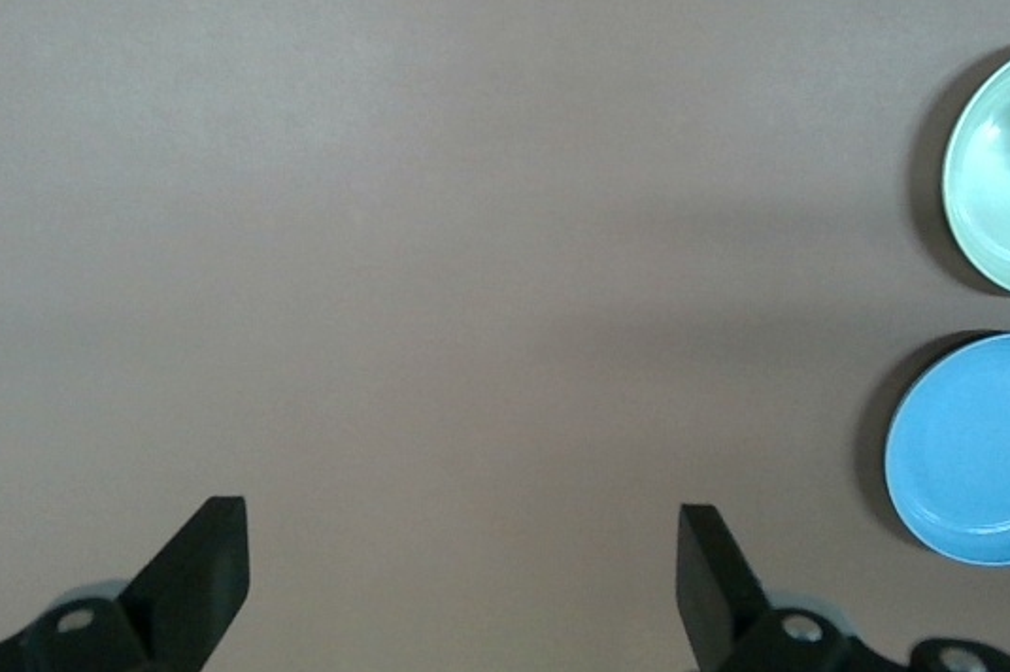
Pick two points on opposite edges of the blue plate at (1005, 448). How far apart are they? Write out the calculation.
Real size ~ 19.3 cm
Opposite edges: (995, 335), (995, 565)
Size in pixels = 565 - 335 = 230 px
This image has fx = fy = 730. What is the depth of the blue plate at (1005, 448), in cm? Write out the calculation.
Distance = focal length * real size / size in pixels = 730 * 19.3 / 230 = 61.3 cm
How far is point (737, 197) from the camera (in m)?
0.565
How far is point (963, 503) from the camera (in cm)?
60.0
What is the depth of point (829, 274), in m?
0.576
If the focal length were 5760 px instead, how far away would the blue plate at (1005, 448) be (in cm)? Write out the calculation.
Distance = focal length * real size / size in pixels = 5760 * 19.3 / 230 = 483.3 cm
